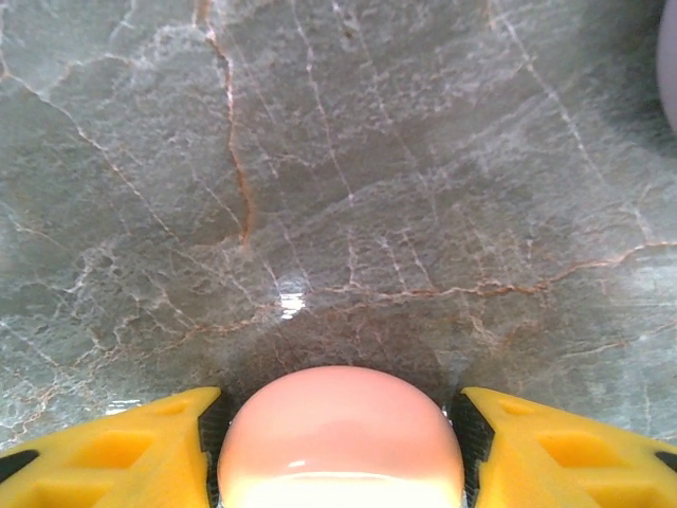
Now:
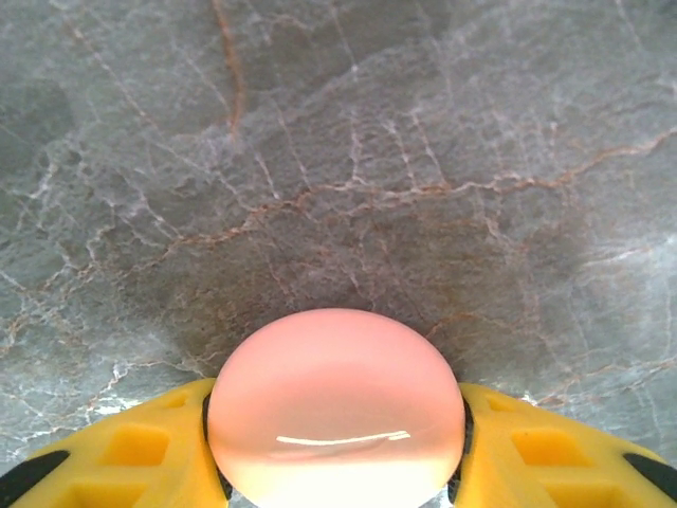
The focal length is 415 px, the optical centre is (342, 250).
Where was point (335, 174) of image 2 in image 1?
[334, 279]
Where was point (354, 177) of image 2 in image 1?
[351, 281]
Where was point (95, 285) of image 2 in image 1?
[120, 363]
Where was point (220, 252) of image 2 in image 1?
[231, 339]
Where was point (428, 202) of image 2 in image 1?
[418, 303]
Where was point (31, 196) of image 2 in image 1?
[68, 291]
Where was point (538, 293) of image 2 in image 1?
[522, 379]
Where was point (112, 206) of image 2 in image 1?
[137, 300]
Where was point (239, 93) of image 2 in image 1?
[250, 214]
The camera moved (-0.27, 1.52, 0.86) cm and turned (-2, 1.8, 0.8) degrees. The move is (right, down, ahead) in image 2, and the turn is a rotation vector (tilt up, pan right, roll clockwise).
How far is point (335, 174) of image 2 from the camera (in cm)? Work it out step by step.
Match in image 1: (334, 279)
Lens distortion: small
With the camera's turn undone = (334, 279) rotated by (2, -1.8, -0.8) degrees = (321, 265)
Shift in y = 265 - 174 = 91 px
Pixels from centre = 265 - 250 = 15 px
Depth = (focal length * move down - pixels from centre * move ahead) / shift = (415 * 1.52 - 15 * 0.86) / 91 = (630.8 - 12.9) / 91 = 617.9 / 91 = 6.8 cm
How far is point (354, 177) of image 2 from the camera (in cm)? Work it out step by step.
Match in image 1: (351, 281)
Lens distortion: small
With the camera's turn undone = (351, 281) rotated by (2, -1.8, -0.8) degrees = (338, 266)
Shift in y = 266 - 177 = 89 px
Pixels from centre = 266 - 250 = 16 px
Depth = (focal length * move down - pixels from centre * move ahead) / shift = (415 * 1.52 - 16 * 0.86) / 89 = (630.8 - 13.76) / 89 = 617.04 / 89 = 6.9 cm
